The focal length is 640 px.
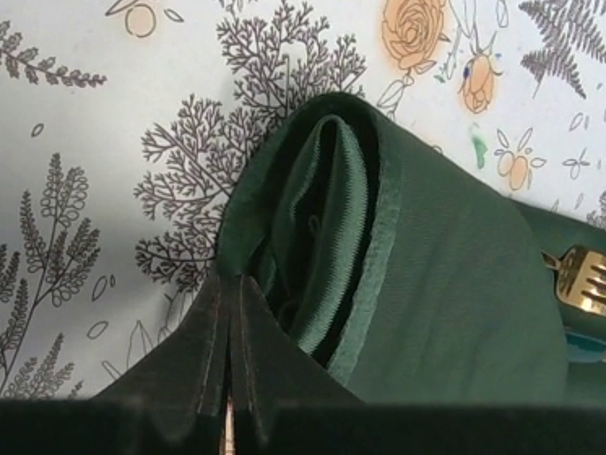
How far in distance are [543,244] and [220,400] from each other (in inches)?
7.82

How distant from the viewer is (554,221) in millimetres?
258

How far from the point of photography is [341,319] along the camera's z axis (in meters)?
0.148

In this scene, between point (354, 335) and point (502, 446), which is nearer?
point (502, 446)

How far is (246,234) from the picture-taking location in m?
0.162

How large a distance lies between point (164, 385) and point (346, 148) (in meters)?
0.081

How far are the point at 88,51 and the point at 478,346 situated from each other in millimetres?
143

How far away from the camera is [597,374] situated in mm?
280

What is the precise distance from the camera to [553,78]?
0.248 meters

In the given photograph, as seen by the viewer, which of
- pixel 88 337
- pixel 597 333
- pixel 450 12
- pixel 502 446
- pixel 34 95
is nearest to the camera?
pixel 502 446

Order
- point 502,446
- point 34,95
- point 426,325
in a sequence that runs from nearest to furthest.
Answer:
1. point 502,446
2. point 34,95
3. point 426,325

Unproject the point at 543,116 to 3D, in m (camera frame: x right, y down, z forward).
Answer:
(0.090, -0.042, 0.249)

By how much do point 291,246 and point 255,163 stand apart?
0.080 ft

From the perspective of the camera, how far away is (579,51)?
0.840ft

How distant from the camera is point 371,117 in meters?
0.151

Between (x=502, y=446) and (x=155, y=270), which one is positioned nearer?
(x=502, y=446)

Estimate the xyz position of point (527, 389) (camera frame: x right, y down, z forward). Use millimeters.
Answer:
(79, 58, 238)

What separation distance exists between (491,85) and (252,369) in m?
0.167

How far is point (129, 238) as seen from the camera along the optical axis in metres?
0.147

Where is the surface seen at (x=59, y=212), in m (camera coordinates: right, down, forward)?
(-0.053, -0.003, 0.134)

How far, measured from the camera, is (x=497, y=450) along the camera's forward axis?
0.034 meters

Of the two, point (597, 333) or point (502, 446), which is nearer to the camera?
point (502, 446)

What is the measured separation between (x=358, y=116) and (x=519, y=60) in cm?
10.7
